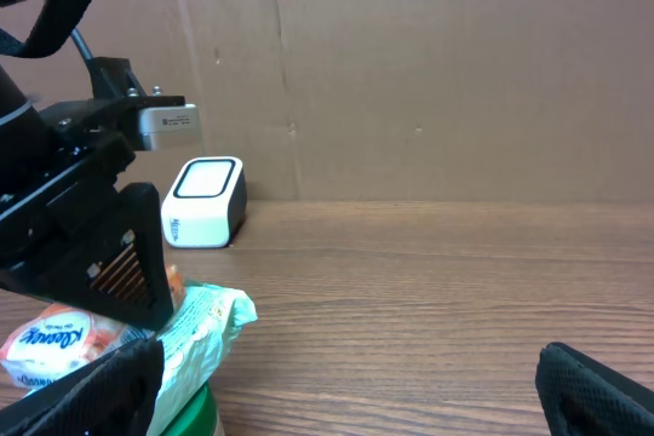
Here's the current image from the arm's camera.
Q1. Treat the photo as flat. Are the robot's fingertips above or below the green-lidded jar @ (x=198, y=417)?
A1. above

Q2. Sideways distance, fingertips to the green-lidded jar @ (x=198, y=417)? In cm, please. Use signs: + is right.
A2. -7.9

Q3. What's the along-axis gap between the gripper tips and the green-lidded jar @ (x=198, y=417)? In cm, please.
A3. 6.8

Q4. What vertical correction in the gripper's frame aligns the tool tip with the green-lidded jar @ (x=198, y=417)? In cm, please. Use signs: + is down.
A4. 10.7

